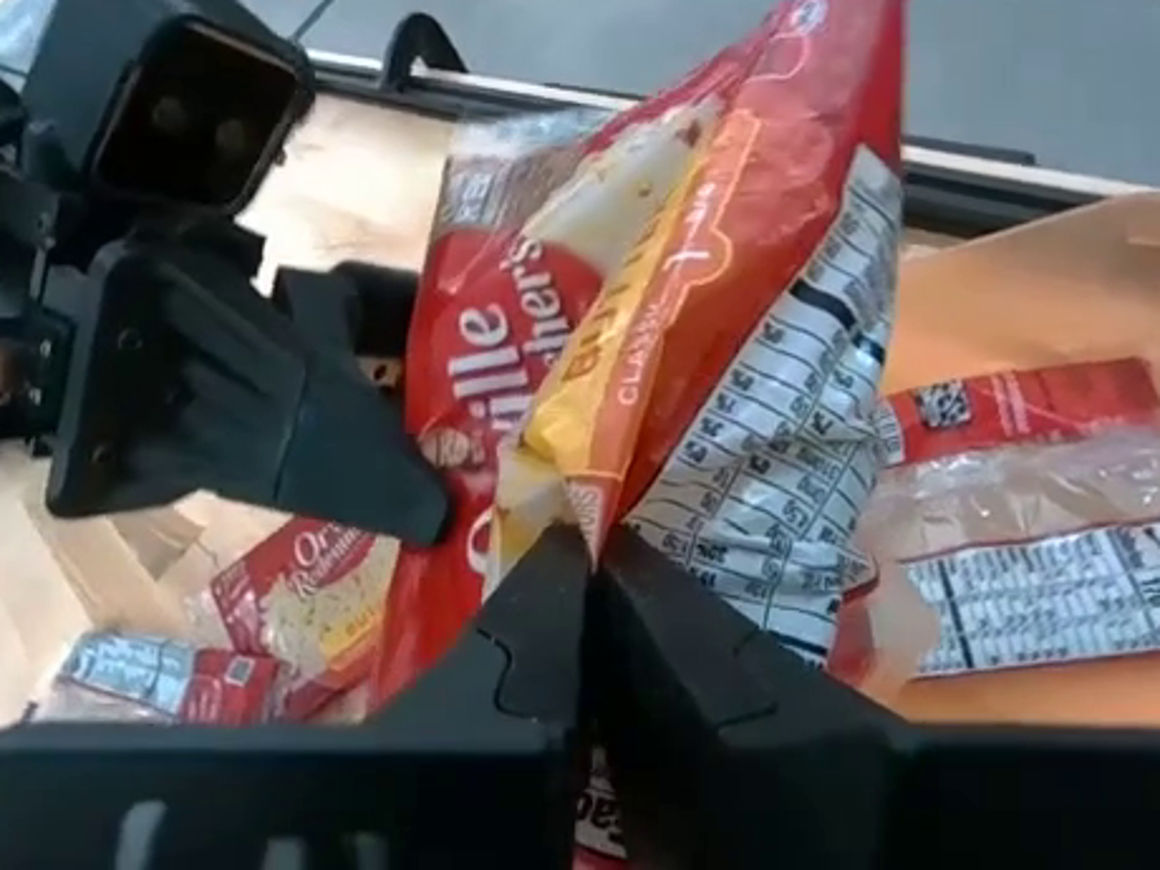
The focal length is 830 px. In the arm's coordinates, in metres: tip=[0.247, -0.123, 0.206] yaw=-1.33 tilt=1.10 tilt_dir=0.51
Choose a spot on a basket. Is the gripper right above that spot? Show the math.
Basket: at (1103, 291)
Where the gripper would land: (587, 564)
Error right in the image ≈ 0.126 m
Error up in the image ≈ 0.156 m
Image right, in the arm's axes = (cos(yaw), sin(yaw)) = (cos(-1.33), sin(-1.33)) = (0.238, -0.971)
Image up, in the arm's axes = (-sin(yaw), cos(yaw)) = (0.971, 0.238)
Move = error right × image right + error up × image up = 0.126 × (0.238, -0.971) + 0.156 × (0.971, 0.238) = (0.181, -0.085) m
Goal = tip + move = (0.247, -0.123) + (0.181, -0.085) = (0.428, -0.208) m
Length of the move = √(0.181² + (-0.085)²) = 0.200 m
Lined up (within 0.02 m)? 0.200 ≥ 0.02, so no
